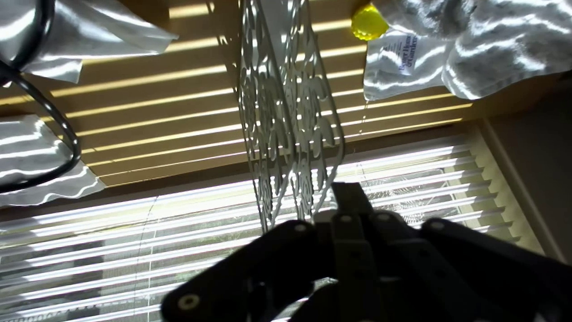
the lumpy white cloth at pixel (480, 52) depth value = 11.7 inches.
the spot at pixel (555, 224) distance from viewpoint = 16.4 inches.
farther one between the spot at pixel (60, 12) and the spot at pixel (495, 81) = The spot at pixel (495, 81).
